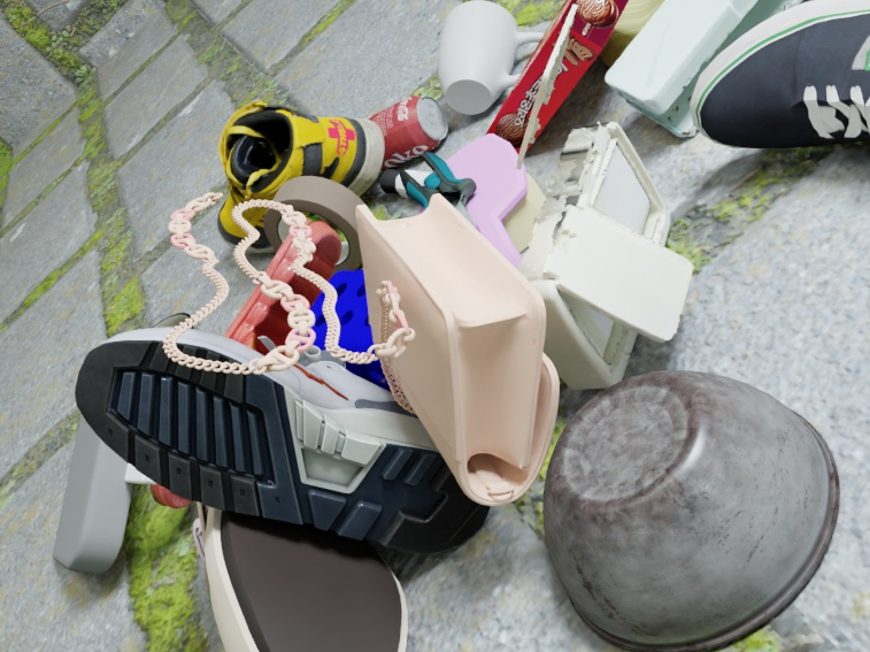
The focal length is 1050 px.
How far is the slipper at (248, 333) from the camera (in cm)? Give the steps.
Edges: (329, 225), (154, 498)
True size across the view ≈ 24.8 cm
Size in pixels = √((329 - 154)² + (498 - 225)²) = 324 px
Depth = focal length · true size / size in pixels = 1050 · 24.8 / 324 = 80.4 cm
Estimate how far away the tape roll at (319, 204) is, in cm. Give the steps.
Edges: (263, 222), (355, 222)
True size across the view ≈ 8.0 cm
Size in pixels = 355 - 263 = 92 px
Depth = focal length · true size / size in pixels = 1050 · 8.0 / 92 = 91.3 cm
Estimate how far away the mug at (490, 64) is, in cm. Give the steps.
Edges: (504, 8), (448, 105)
True size across the view ≈ 10.3 cm
Size in pixels = √((504 - 448)² + (105 - 8)²) = 112 px
Depth = focal length · true size / size in pixels = 1050 · 10.3 / 112 = 96.6 cm
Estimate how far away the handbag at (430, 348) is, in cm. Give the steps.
Edges: (171, 214), (557, 396)
True size across the view ≈ 22.5 cm
Size in pixels = √((557 - 171)² + (396 - 214)²) = 427 px
Depth = focal length · true size / size in pixels = 1050 · 22.5 / 427 = 55.3 cm
